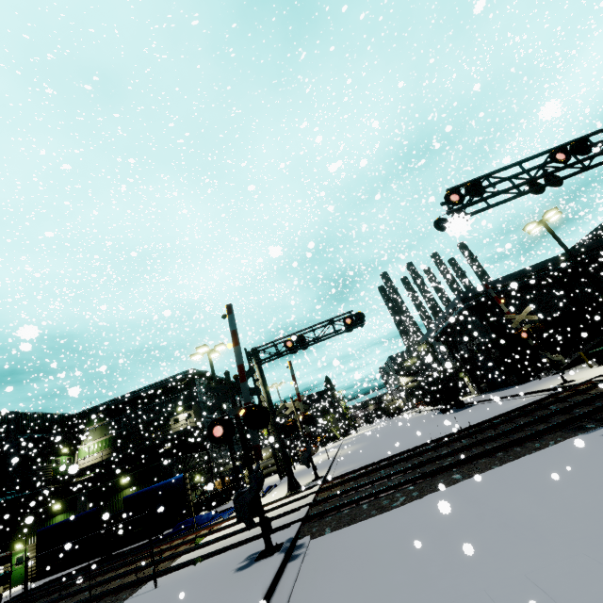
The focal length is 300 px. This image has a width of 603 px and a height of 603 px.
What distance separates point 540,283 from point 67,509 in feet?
167

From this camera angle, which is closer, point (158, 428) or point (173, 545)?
point (173, 545)

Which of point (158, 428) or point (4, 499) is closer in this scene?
point (4, 499)

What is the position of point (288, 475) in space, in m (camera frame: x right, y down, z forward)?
(-0.73, 10.01, 17.36)

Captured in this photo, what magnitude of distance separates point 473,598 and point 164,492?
1948 cm

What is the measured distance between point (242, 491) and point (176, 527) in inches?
601

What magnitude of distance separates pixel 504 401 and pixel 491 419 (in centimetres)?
1000

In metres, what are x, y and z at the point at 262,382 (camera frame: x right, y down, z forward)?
(-2.53, 5.28, 19.55)

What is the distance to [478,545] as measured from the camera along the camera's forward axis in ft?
17.1

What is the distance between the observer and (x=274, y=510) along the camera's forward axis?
45.8ft

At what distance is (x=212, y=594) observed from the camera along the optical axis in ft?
22.2

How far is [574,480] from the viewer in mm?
6195

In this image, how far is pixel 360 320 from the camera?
63.9ft

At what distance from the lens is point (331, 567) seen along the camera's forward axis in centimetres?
652

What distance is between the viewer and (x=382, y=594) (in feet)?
16.0

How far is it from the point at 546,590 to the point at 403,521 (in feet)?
14.4

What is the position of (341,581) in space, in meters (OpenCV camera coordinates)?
(0.76, 5.34, 5.75)

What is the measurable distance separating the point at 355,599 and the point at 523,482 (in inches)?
190

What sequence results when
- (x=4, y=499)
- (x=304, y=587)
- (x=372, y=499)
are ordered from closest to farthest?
(x=304, y=587)
(x=372, y=499)
(x=4, y=499)

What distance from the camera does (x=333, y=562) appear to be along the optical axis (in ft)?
22.0

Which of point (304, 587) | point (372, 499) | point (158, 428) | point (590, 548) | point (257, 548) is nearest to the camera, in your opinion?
point (590, 548)

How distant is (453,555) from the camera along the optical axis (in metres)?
5.18

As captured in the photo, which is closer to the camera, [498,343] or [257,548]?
[257,548]
